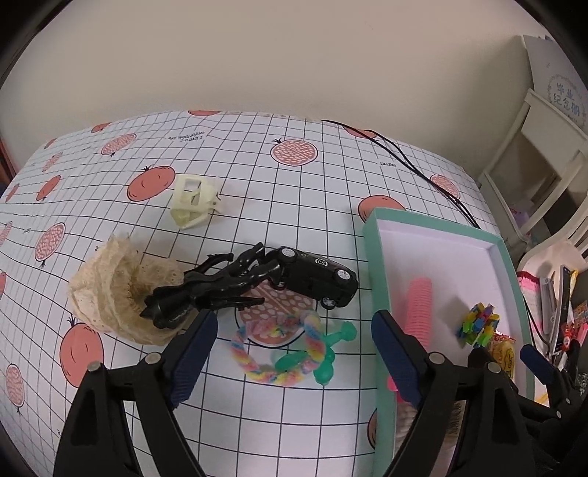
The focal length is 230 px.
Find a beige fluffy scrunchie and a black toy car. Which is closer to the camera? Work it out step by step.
Beige fluffy scrunchie: at (109, 288), depth ≈ 10.8 cm
Black toy car: at (311, 275), depth ≈ 16.1 cm
Comparison: 10.8 < 16.1
Answer: beige fluffy scrunchie
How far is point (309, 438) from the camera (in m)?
0.120
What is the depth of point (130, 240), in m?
0.185
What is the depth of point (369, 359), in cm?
15.6
